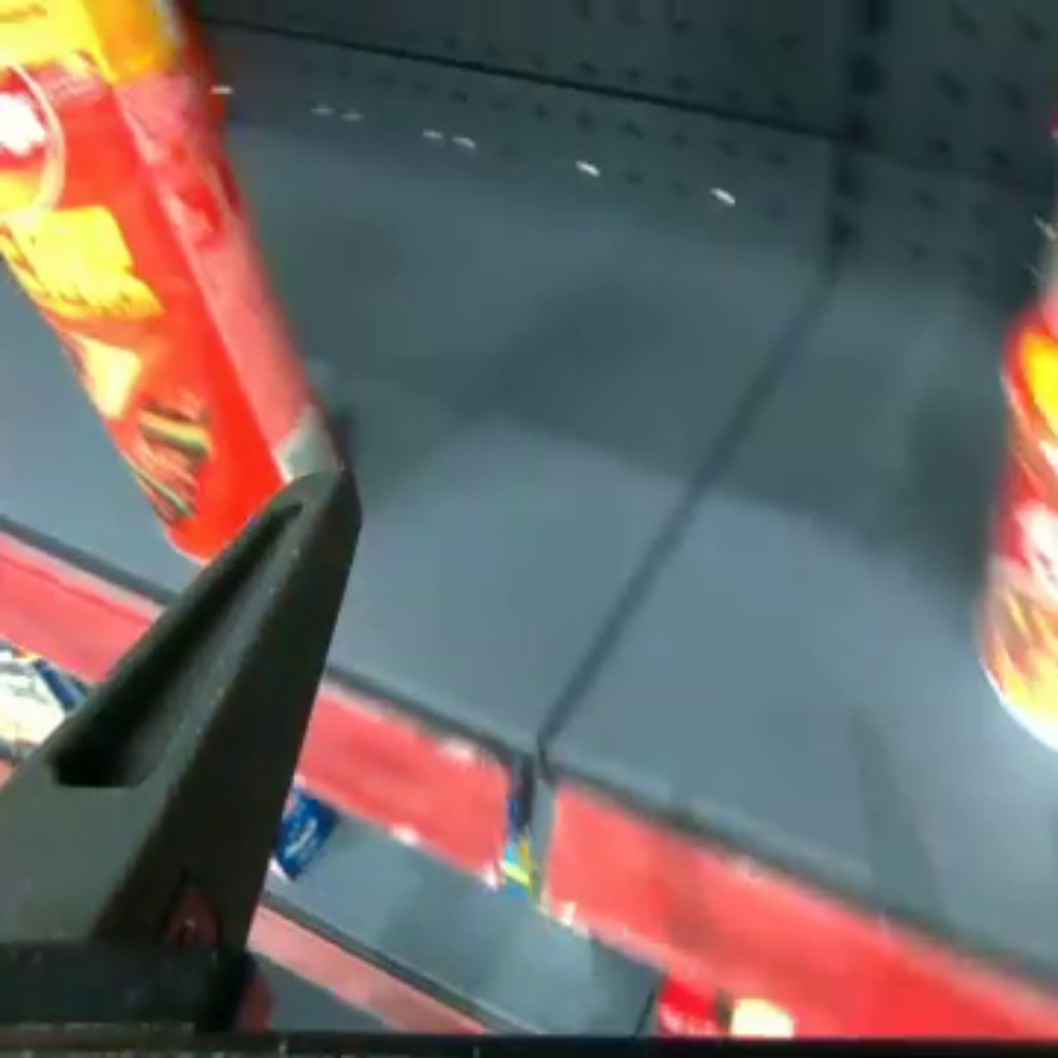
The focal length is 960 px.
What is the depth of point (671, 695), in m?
0.306
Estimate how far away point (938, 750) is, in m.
0.291
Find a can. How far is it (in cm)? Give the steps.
Pixel: (116, 280)
Edge pixels: (17, 284), (224, 155)
Apparent size = √((224 − 17)² + (284 − 155)²) = 244 px
Actual size ≈ 6.6 cm
Distance = focal length × actual size ÷ apparent size = 960 × 6.6 ÷ 244 = 26.0 cm
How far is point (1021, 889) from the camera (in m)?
0.262
